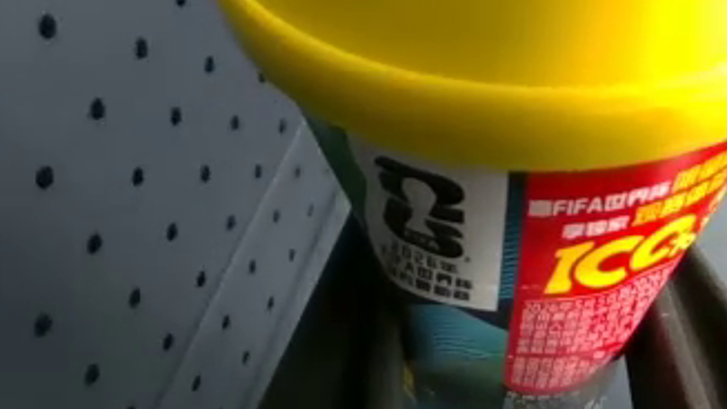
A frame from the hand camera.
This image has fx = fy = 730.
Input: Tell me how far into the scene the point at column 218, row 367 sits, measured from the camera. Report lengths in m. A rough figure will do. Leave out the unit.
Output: 0.28
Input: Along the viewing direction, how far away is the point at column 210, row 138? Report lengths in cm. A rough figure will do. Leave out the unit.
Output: 26
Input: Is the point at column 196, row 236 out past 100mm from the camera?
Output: yes
